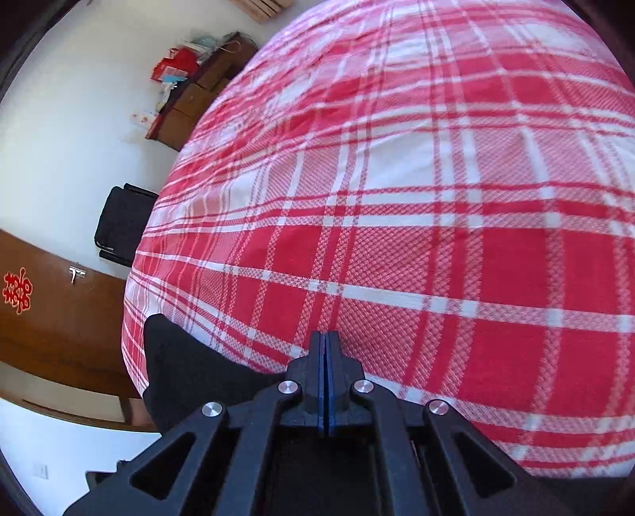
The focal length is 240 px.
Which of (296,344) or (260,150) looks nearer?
(296,344)

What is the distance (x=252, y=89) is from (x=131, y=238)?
5.740ft

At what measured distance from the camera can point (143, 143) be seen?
4.811ft

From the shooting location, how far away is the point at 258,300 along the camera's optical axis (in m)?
0.158

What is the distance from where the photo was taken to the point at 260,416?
0.061 metres

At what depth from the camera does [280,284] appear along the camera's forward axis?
0.150 metres

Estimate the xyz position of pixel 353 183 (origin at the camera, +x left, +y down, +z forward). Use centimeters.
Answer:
(-2.0, -5.4, 13.8)

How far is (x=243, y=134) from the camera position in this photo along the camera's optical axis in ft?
0.932

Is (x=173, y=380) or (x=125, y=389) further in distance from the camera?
(x=125, y=389)

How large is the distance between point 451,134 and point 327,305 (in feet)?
0.389

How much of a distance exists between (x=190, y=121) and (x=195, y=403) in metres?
1.846

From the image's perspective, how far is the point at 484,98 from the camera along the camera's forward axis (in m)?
0.094

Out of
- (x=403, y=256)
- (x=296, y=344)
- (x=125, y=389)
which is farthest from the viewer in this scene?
(x=125, y=389)

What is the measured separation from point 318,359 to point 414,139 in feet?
0.423

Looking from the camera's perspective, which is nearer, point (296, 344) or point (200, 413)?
point (200, 413)

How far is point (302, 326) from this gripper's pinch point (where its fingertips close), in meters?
0.013

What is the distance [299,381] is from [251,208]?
0.158m

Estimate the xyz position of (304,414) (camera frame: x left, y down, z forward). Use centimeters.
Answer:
(0.5, 4.4, 6.8)

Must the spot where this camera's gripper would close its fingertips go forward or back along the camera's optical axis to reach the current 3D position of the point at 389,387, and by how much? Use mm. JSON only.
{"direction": "back", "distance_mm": 36}

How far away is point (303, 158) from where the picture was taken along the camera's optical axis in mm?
174

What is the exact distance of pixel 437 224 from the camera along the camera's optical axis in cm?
10.1

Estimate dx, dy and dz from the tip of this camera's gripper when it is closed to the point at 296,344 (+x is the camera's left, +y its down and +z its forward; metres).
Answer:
(0.014, 0.003, 0.003)

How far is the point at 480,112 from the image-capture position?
0.095m

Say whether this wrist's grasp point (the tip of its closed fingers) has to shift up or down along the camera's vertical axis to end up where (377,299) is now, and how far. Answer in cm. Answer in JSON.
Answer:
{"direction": "up", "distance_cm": 2.5}

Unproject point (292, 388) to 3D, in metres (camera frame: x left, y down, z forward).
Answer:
(0.009, 0.038, 0.075)

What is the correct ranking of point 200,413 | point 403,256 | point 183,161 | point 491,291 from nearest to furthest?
point 200,413 < point 491,291 < point 403,256 < point 183,161

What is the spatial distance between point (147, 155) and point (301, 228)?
7.365ft
